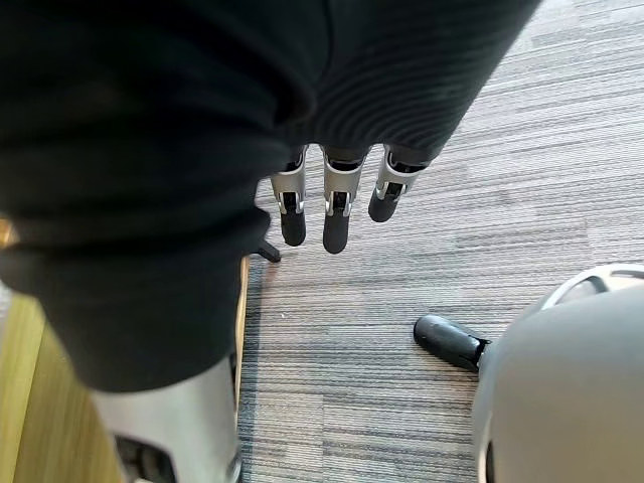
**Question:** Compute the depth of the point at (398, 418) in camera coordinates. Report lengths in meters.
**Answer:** 0.508 m

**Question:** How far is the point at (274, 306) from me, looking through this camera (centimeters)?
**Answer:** 63.1 cm

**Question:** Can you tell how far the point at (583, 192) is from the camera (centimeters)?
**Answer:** 50.9 cm

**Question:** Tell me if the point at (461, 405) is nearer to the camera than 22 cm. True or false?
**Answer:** false

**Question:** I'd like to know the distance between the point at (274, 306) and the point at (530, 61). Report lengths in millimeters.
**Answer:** 714 mm

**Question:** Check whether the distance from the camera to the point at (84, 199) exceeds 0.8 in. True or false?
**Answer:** true

